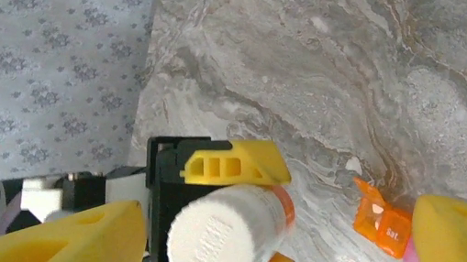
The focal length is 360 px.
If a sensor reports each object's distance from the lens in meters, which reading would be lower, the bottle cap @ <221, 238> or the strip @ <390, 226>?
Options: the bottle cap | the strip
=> the bottle cap
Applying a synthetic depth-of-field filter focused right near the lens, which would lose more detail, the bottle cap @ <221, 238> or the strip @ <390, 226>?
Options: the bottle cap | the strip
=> the strip
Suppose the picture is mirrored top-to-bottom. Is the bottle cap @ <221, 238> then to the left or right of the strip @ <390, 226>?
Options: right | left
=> left
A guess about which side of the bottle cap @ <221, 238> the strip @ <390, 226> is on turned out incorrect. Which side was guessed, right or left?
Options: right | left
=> left
